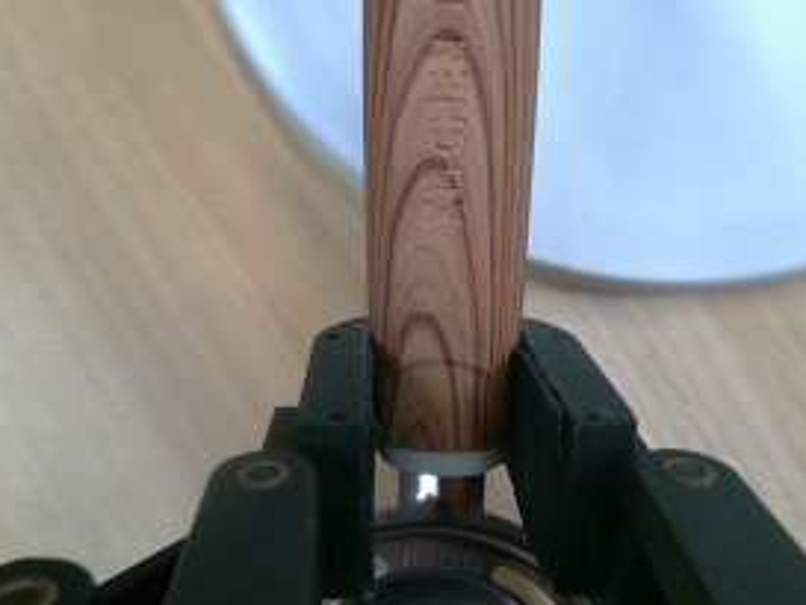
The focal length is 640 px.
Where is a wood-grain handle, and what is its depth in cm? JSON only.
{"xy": [453, 222], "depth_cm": 8.8}
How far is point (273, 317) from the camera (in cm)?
14.2
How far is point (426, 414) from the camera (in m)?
0.093
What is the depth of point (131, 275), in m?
0.143
